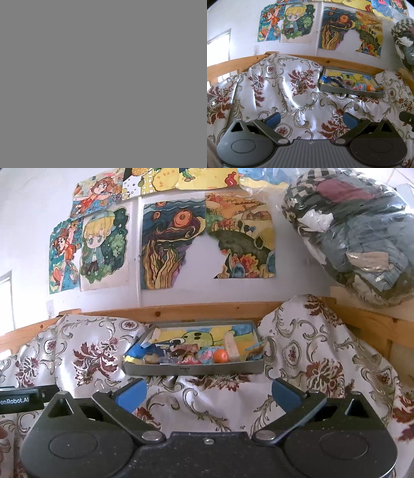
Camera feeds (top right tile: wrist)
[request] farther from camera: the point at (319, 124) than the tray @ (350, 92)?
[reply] No.
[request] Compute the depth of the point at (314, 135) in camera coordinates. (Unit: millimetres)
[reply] About 271 mm.
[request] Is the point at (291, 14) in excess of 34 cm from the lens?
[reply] Yes.
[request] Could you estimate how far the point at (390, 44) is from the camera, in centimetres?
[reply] Approximately 58.6 cm.
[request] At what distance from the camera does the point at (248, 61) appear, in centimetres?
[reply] Approximately 46.4 cm.
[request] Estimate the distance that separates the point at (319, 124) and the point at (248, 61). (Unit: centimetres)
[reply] Approximately 49.5 cm.
